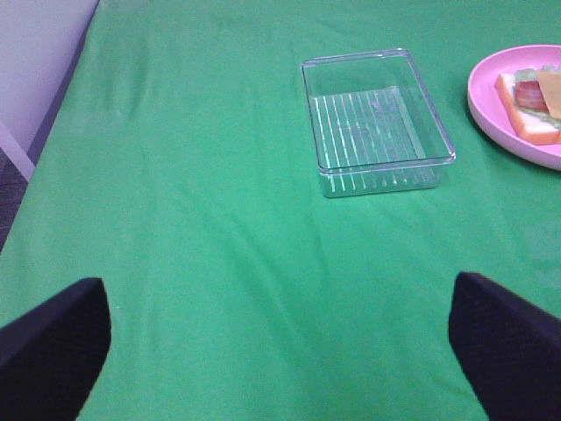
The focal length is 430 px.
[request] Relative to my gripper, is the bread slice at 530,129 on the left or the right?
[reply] Easy: right.
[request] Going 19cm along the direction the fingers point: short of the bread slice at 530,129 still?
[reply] Yes
